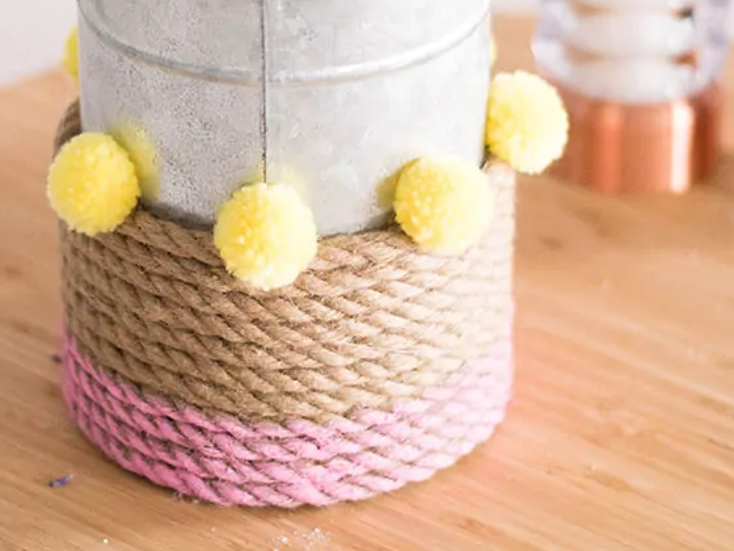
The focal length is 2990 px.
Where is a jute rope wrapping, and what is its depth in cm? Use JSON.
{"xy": [285, 360], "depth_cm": 72.7}
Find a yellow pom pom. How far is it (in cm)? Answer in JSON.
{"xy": [266, 235], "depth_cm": 69.9}
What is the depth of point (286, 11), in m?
0.688
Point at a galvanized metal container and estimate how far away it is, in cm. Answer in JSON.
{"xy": [307, 41], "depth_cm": 69.3}
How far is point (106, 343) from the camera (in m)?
0.751
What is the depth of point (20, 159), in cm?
91.5
